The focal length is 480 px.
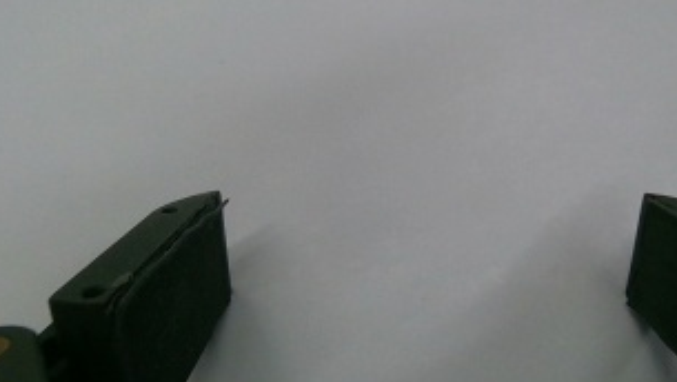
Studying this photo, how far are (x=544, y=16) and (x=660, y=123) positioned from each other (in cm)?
4.4

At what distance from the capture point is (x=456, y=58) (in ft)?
0.418

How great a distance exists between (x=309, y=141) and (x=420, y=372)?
0.193ft

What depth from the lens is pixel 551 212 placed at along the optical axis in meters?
0.104

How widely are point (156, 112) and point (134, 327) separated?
0.076 metres

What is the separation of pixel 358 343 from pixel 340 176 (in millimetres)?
38

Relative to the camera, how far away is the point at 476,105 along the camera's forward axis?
0.120 m

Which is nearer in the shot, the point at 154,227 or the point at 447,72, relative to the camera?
the point at 154,227

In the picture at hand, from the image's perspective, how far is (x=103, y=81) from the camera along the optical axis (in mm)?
133

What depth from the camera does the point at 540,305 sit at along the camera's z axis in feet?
0.313

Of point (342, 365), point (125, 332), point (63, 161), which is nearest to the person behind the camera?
point (125, 332)

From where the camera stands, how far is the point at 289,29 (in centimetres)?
13.7

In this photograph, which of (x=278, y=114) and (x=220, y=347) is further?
(x=278, y=114)

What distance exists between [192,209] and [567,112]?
0.301 ft

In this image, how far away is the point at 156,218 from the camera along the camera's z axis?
3.20 inches

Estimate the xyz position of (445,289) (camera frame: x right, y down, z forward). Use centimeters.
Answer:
(2.2, 2.1, 9.9)

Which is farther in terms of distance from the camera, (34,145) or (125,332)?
(34,145)

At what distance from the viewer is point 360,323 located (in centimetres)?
9.7

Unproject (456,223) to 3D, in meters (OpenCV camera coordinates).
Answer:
(0.026, 0.007, 0.105)

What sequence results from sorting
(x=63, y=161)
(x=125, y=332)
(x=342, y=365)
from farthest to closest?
1. (x=63, y=161)
2. (x=342, y=365)
3. (x=125, y=332)

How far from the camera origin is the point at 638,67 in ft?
0.399

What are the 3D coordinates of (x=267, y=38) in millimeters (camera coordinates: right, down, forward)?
(-19, -42, 136)

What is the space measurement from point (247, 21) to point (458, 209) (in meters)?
0.082
